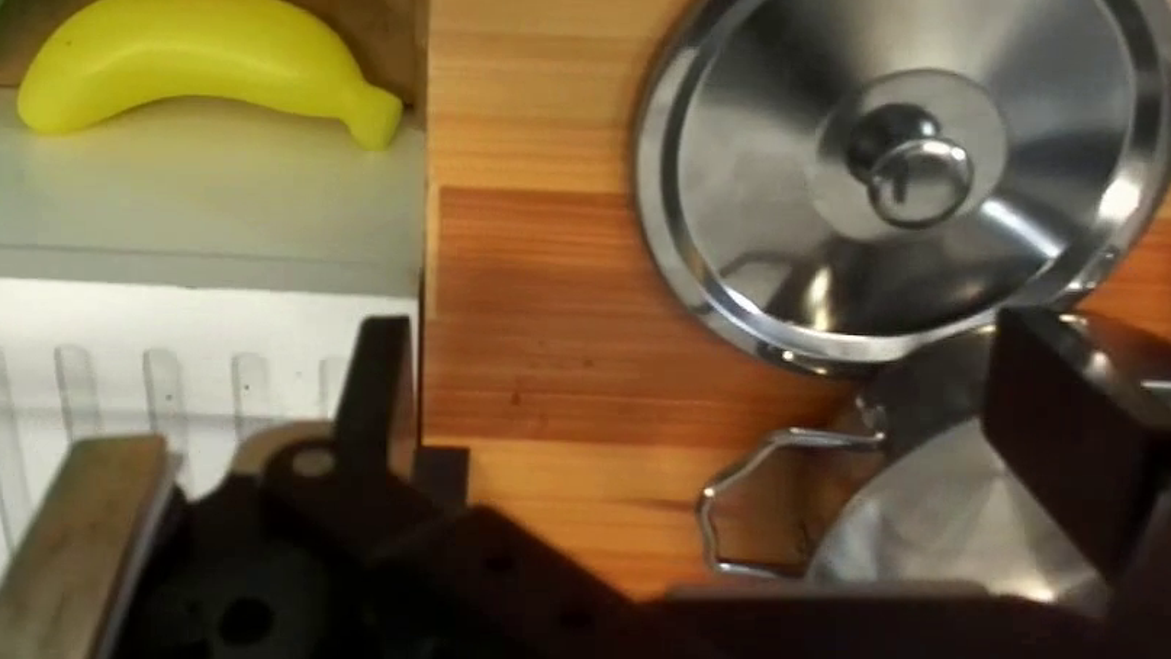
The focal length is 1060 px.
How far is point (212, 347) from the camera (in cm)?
22.2
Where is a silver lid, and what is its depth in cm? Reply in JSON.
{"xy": [909, 132], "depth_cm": 19.2}
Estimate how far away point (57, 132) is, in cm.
28.2
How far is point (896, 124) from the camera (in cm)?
19.2
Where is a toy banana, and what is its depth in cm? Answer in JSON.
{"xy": [167, 41], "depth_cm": 27.5}
